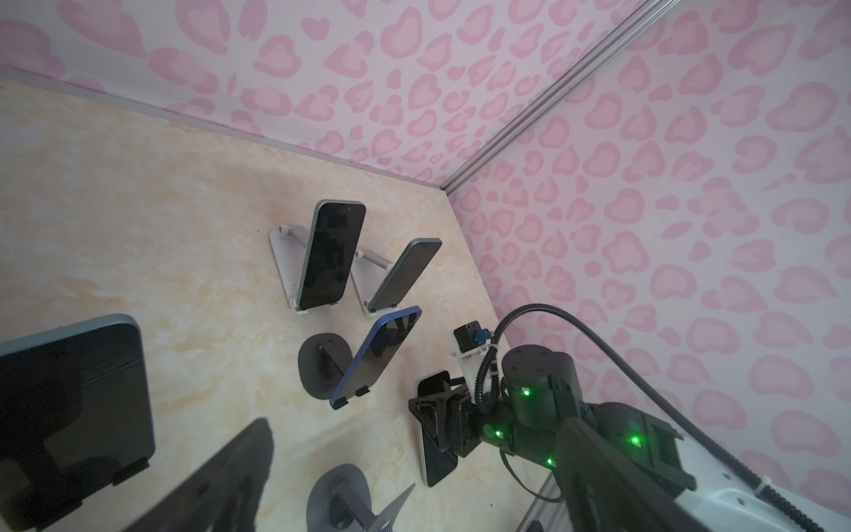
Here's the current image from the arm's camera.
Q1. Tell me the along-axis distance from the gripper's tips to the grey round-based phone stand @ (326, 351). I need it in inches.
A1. Around 10.1 inches to go.

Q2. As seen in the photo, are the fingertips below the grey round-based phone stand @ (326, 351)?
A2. Yes.

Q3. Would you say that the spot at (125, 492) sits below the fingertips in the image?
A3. Yes.

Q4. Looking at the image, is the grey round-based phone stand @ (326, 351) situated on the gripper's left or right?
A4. Left.

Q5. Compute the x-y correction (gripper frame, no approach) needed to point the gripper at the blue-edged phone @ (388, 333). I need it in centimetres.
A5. Move 2.9 centimetres left and 11.7 centimetres down.

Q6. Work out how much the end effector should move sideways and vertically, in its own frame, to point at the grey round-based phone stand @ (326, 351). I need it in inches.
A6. Go 4.9 inches left and 7.9 inches down.

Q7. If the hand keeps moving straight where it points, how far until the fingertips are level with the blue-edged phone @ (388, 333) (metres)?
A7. The blue-edged phone @ (388, 333) is 0.192 metres ahead.

